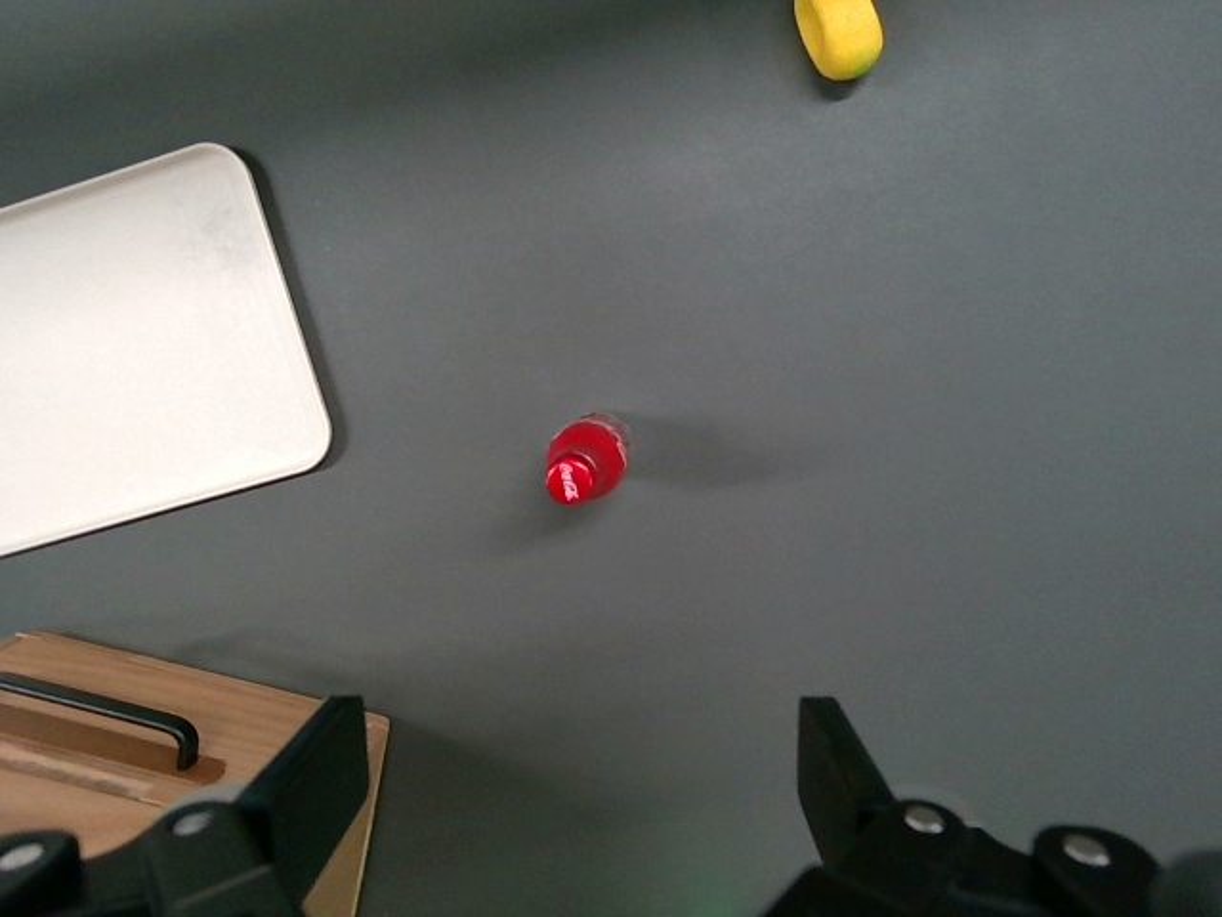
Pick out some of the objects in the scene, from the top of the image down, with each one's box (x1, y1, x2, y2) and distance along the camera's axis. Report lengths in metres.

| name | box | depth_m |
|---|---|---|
| white tray | [0, 143, 330, 556] | 0.611 |
| red bottle | [544, 413, 630, 504] | 0.423 |
| wooden box | [0, 632, 390, 917] | 0.488 |

